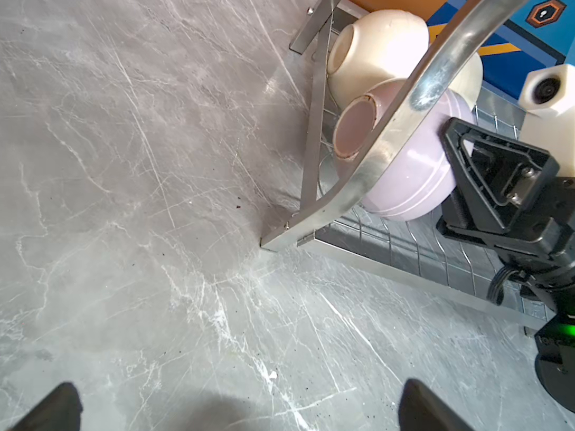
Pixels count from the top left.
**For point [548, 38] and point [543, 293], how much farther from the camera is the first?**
by 303 millimeters

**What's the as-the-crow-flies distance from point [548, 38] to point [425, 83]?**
About 563 millimeters.

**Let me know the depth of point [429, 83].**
The camera is 209 millimeters from point [429, 83].

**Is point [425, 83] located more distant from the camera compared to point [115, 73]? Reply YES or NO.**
NO

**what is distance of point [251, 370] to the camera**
Maybe 322 millimeters.

